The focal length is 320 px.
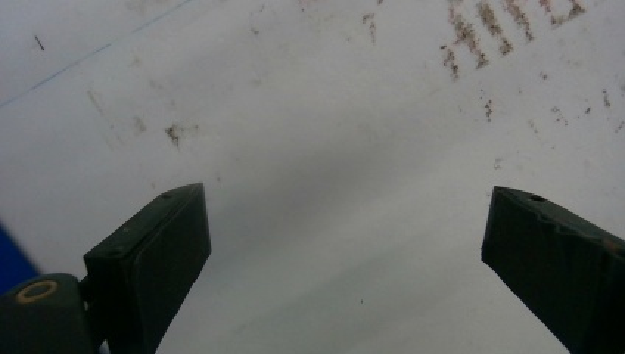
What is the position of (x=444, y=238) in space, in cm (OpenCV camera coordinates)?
(6.1, 2.8, 14.8)

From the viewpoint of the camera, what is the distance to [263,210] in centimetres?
14.0

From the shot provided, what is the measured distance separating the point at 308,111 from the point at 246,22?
0.137 ft

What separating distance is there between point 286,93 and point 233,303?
0.318 feet

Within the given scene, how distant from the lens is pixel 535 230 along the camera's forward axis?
7.2 cm

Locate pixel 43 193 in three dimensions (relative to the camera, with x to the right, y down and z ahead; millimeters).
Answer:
(-112, 7, 132)

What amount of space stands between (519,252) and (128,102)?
14.2 cm

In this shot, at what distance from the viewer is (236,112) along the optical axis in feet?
0.43

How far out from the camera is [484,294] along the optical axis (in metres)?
0.15

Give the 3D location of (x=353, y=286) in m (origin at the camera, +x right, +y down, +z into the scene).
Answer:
(0.019, 0.051, 0.149)

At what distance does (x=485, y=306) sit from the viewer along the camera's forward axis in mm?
156

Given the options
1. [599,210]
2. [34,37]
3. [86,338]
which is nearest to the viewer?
[86,338]

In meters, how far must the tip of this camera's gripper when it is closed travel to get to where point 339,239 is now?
0.04

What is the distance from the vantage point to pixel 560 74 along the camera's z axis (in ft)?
0.45

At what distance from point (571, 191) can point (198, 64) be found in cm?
17.5

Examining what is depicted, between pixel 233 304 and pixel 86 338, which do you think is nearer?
pixel 86 338

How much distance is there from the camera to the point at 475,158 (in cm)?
14.1

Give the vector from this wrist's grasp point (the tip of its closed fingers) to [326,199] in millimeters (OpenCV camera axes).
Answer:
(-4, 2, 27)

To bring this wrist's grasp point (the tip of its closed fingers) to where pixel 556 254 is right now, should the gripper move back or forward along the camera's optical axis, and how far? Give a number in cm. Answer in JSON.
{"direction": "back", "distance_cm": 4.7}

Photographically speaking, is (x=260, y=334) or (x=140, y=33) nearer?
(x=140, y=33)

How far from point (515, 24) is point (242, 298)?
0.549 ft

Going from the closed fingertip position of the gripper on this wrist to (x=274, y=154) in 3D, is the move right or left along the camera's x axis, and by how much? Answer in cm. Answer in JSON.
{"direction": "left", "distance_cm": 2.6}

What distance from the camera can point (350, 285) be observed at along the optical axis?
0.490 feet

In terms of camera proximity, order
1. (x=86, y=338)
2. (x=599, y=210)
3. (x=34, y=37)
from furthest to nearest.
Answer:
(x=599, y=210)
(x=34, y=37)
(x=86, y=338)

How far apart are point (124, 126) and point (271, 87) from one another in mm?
62

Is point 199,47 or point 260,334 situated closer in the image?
point 199,47

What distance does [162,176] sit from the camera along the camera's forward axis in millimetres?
134
